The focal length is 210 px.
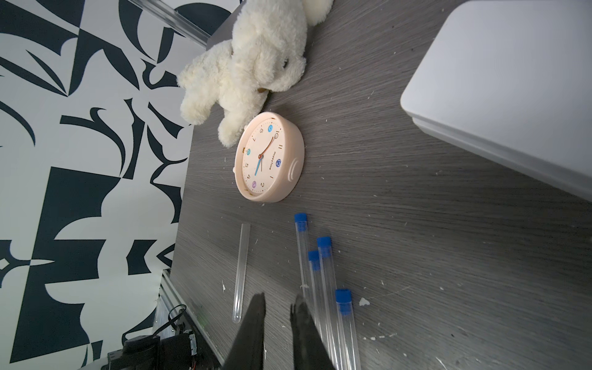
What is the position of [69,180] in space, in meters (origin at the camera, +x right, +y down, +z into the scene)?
(-0.527, -0.013, 0.505)

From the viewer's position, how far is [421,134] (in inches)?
7.25

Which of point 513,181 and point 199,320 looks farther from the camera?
point 199,320

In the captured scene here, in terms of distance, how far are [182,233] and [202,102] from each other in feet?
1.287

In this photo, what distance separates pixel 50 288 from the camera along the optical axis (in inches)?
19.42

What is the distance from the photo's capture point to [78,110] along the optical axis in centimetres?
50.9

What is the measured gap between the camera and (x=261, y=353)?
8.4 cm

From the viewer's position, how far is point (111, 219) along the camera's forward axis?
22.10 inches

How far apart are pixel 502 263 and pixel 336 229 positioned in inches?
5.10

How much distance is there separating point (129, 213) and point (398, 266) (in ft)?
2.218

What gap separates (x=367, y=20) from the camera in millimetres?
237

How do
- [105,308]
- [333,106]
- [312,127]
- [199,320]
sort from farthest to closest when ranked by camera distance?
[105,308]
[199,320]
[312,127]
[333,106]

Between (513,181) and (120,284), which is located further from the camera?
(120,284)

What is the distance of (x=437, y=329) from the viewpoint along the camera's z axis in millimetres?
161

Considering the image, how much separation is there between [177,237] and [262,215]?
16.30 inches

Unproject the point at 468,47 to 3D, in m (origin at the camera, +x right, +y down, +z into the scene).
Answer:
(0.109, -0.077, 0.122)

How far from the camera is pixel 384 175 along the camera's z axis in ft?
0.667

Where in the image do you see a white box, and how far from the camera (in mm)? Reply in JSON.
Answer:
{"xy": [512, 96], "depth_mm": 107}
